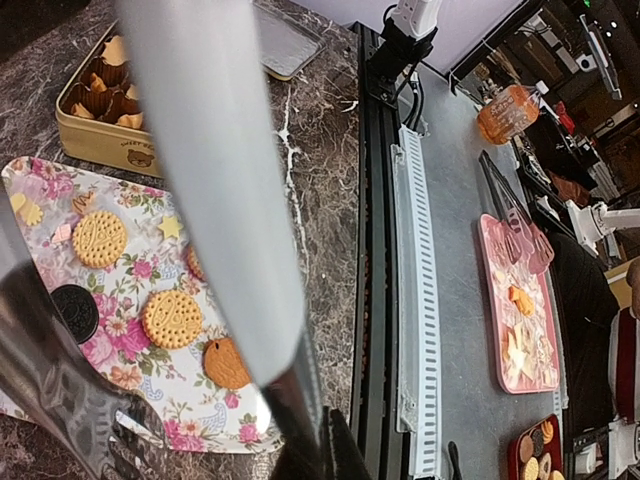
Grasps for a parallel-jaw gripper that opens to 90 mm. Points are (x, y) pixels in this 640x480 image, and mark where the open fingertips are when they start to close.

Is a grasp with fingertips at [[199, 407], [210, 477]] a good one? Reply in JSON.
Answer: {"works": true}

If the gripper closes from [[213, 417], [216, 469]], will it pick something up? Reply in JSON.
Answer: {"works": true}

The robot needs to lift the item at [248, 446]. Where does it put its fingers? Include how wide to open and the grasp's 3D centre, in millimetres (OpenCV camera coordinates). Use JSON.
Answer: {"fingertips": [[209, 423], [211, 463]], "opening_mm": 33, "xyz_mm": [-80, 159, 231]}

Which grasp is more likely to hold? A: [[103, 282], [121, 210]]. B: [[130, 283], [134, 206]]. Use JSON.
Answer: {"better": "A", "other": "slips"}

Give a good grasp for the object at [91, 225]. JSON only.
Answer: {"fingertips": [[62, 252], [138, 233]]}

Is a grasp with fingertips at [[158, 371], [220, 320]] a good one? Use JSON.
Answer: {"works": false, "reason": "slips"}

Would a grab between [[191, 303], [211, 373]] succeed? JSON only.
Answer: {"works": false, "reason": "finger_hits_object"}

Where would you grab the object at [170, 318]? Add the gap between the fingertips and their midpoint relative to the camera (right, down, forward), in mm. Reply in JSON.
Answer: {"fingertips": [[163, 286], [184, 355]], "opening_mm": 59, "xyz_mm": [-113, 64, 260]}

